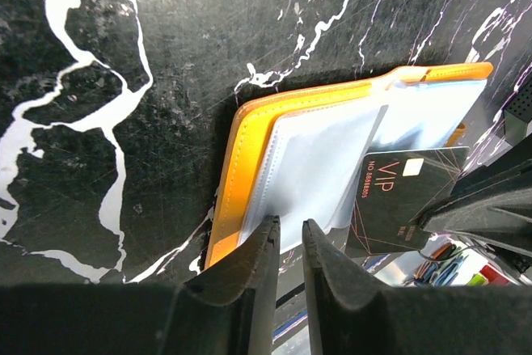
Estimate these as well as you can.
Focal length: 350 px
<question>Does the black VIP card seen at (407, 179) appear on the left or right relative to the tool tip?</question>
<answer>Right.</answer>
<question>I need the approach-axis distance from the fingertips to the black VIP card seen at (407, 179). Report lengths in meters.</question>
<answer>0.034 m.</answer>
